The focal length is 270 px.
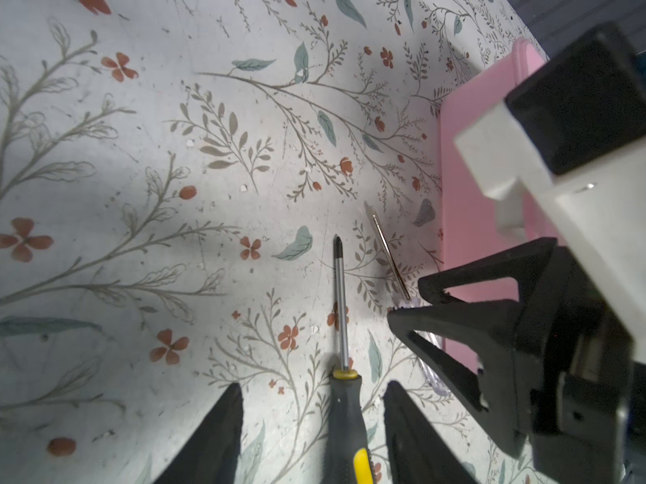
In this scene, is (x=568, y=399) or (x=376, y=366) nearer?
(x=568, y=399)

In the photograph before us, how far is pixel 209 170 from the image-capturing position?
13.2 cm

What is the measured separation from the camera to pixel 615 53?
72 mm

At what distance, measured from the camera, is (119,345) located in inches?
4.10

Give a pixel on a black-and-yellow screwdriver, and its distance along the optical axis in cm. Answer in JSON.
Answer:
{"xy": [345, 420], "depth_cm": 14.7}

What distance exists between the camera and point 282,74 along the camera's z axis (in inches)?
6.49

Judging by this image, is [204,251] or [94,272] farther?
[204,251]

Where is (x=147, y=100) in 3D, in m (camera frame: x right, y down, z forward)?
(-0.079, -0.060, 0.119)

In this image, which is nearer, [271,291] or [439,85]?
[271,291]

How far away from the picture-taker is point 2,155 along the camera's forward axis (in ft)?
0.297

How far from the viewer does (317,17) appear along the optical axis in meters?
0.187

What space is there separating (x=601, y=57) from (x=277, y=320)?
14.7 cm

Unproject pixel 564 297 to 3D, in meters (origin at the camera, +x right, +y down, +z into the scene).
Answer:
(0.094, 0.020, 0.110)

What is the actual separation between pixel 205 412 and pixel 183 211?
0.086 metres

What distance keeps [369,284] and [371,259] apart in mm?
16

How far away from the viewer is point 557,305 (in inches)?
4.22

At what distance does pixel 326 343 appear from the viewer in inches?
6.38

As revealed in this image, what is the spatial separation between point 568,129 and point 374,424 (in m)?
0.175
